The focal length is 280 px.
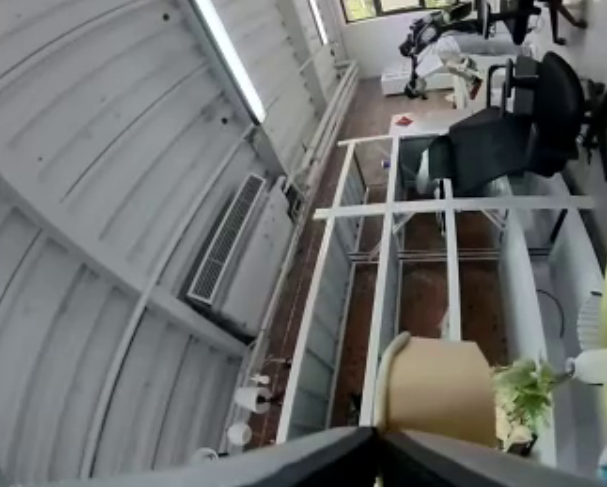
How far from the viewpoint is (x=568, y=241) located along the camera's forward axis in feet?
5.04

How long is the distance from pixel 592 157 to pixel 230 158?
114.10 inches

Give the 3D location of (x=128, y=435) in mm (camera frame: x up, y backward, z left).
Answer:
(-1230, -1637, 1269)

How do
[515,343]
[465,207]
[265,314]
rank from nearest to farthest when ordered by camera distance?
[515,343]
[465,207]
[265,314]

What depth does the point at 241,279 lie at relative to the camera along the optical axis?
2.44 metres

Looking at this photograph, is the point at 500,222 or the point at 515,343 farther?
the point at 500,222

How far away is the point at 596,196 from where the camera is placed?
1.35 meters

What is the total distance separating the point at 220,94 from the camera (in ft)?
9.44

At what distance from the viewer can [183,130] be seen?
8.017 ft

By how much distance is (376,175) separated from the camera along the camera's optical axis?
11.023 ft

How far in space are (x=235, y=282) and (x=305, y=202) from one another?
1524 mm

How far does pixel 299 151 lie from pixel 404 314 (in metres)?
3.10

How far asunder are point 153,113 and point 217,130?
744 mm

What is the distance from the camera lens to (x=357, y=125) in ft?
15.57

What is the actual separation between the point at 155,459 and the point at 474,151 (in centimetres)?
314.0

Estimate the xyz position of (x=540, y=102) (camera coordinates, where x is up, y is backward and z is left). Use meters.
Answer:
(0.929, -1.313, -1.357)

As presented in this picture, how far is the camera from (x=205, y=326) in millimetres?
2183

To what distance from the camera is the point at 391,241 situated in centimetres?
197.7

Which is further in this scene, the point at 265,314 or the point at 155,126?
the point at 265,314

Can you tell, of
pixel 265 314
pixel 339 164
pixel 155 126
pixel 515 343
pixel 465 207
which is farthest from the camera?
pixel 339 164

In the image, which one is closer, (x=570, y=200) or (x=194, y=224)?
(x=570, y=200)

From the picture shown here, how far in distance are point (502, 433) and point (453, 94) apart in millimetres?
5358

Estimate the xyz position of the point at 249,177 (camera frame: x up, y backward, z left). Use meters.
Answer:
(0.634, -2.844, 0.530)
